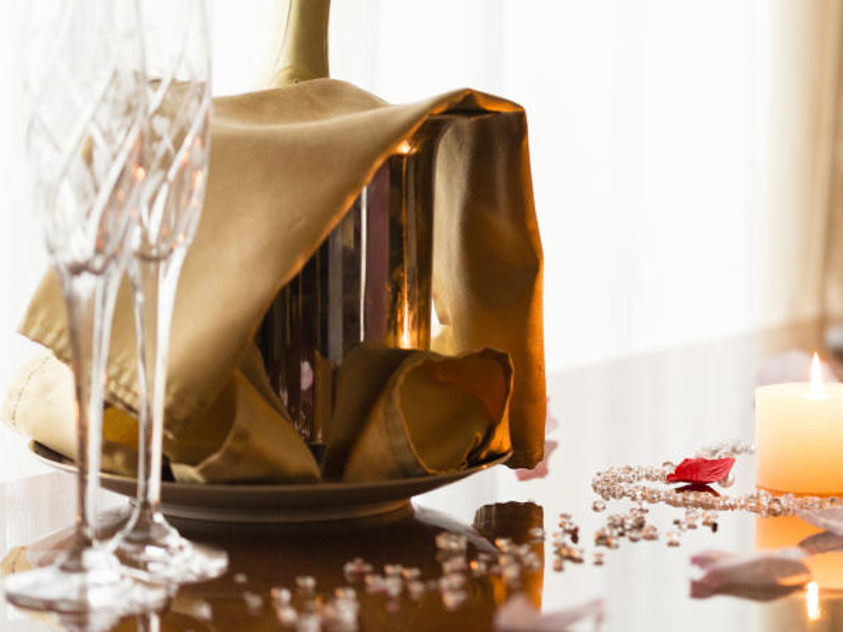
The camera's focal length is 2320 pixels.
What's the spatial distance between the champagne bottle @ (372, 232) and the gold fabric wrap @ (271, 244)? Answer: It's about 2.4 inches.
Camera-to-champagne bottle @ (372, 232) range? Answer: Its depth is about 40.9 inches.
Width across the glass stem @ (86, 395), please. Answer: My estimate is 0.4 inches.
